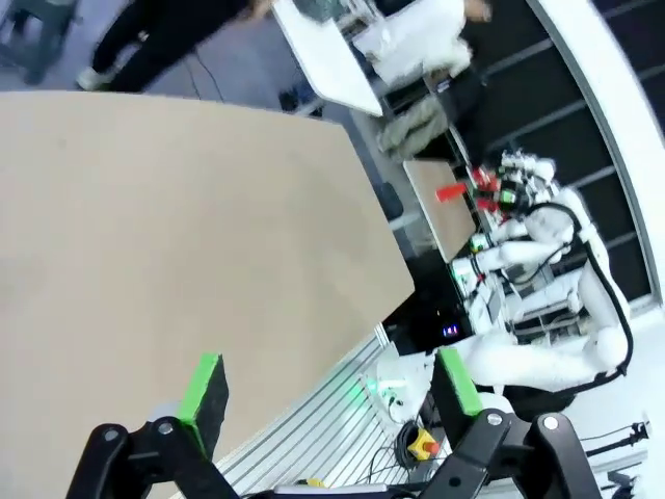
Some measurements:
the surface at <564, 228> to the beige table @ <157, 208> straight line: 0.95 metres
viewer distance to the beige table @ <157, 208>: 0.53 metres
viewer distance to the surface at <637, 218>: 3.58 metres
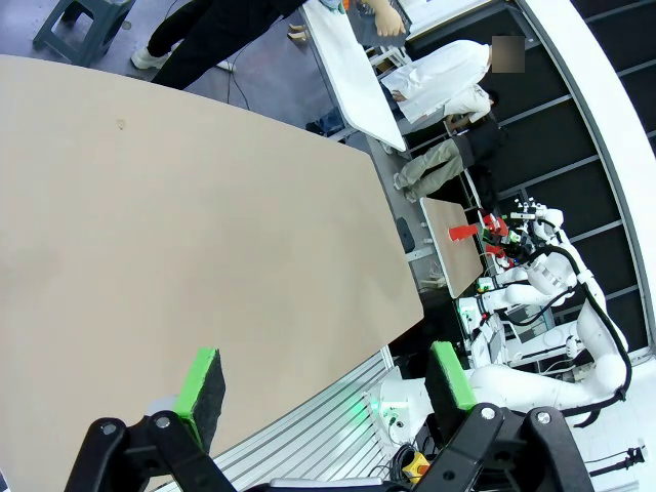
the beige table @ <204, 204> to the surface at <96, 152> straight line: 0.20 metres
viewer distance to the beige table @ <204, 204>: 0.57 metres
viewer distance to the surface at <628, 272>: 3.63 metres
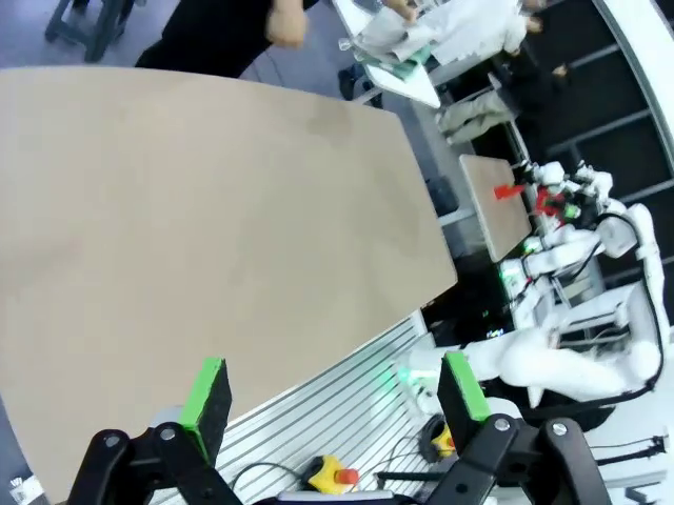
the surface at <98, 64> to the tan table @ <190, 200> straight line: 1.30 metres
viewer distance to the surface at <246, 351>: 0.56 metres
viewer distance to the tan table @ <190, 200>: 0.56 metres
